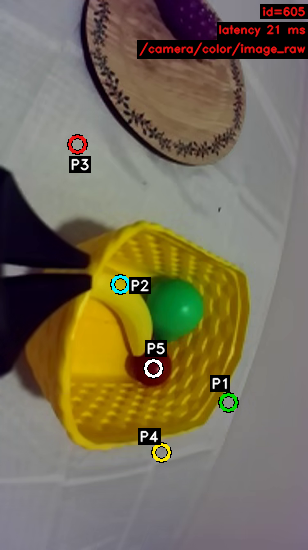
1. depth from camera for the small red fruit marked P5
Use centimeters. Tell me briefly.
Maybe 35.7 centimetres.
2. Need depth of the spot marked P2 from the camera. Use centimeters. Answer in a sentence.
The depth is 30.8 centimetres.
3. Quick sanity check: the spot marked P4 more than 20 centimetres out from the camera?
Yes
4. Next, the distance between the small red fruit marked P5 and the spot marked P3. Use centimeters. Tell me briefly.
Roughly 25.5 centimetres.
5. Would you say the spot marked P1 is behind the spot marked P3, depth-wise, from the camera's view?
Yes
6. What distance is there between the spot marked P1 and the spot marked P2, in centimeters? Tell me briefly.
~40.9 centimetres
